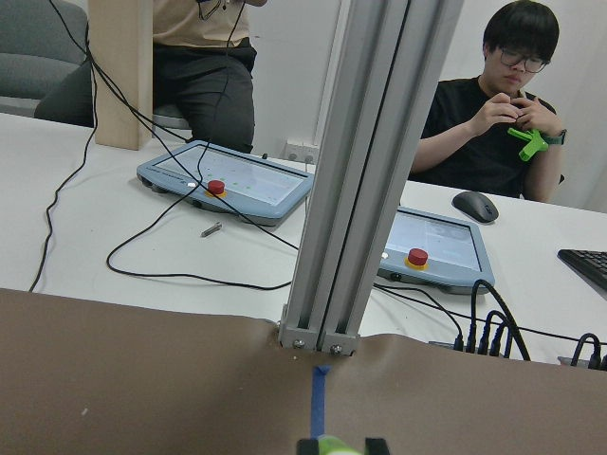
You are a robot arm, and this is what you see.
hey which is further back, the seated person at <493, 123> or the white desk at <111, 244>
seated person
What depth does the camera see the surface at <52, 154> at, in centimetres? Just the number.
86.8
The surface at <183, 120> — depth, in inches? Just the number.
51.5
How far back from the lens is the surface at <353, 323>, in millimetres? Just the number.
363
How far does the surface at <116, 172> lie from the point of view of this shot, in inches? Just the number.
33.3
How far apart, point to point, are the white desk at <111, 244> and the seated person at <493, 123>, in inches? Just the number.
39.8
